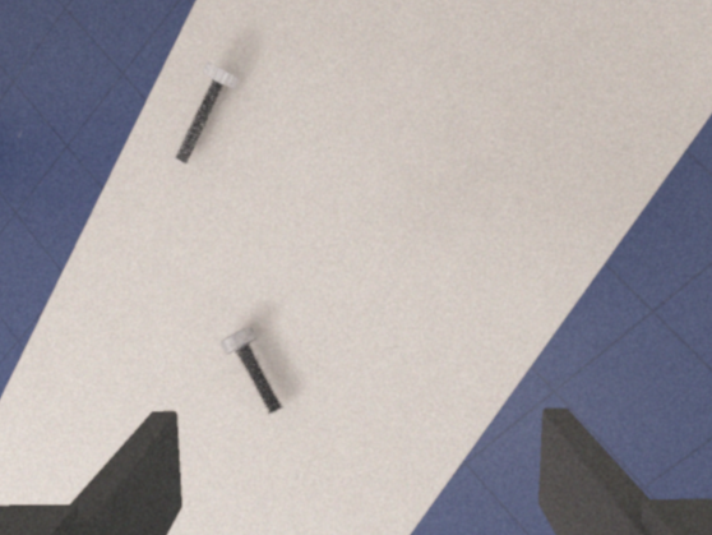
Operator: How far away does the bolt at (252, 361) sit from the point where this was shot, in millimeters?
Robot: 312 mm
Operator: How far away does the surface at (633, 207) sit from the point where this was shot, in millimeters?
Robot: 261 mm
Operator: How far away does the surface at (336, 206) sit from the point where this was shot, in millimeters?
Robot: 304 mm
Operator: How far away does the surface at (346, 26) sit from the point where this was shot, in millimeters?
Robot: 296 mm
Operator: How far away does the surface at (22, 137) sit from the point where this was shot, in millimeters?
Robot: 365 mm
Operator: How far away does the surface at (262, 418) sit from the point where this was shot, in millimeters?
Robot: 325 mm
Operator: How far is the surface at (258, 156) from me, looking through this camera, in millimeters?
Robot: 316 mm
